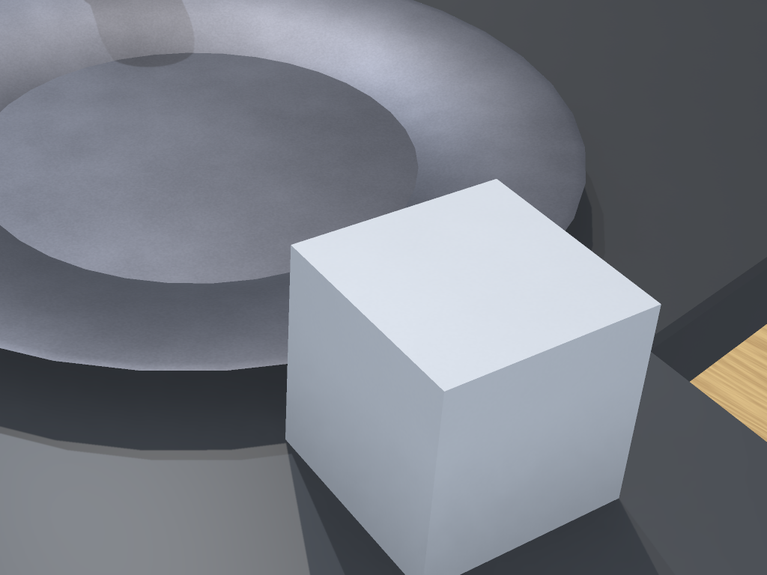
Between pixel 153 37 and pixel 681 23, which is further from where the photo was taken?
pixel 681 23

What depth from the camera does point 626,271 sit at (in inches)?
16.23

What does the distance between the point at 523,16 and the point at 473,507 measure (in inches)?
11.24

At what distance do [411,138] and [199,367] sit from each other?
14.2cm

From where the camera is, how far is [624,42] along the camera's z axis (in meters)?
0.532

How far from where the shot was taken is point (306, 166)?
0.440m

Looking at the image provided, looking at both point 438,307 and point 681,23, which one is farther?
point 681,23

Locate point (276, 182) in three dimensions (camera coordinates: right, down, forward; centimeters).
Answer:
(-3.2, -3.2, 43.1)

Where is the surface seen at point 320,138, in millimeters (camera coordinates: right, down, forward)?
(-20, -47, 454)

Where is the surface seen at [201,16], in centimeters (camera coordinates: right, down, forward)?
(-6.4, -9.5, 50.6)

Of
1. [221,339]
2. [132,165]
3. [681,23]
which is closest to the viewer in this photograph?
[221,339]

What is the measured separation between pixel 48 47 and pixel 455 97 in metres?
0.138

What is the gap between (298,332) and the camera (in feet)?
1.057

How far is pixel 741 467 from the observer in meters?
0.348

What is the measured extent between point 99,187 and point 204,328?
85 mm

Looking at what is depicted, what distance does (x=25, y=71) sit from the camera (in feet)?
1.550

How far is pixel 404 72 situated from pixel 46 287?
162mm

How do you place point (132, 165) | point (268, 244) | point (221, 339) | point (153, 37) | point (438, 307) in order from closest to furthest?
point (438, 307) → point (221, 339) → point (268, 244) → point (132, 165) → point (153, 37)

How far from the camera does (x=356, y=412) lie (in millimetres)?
310

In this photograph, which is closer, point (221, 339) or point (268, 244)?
point (221, 339)

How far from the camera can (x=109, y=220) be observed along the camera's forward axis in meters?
0.410

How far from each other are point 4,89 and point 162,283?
0.117 metres

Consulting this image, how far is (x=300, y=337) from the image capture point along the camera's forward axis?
322mm
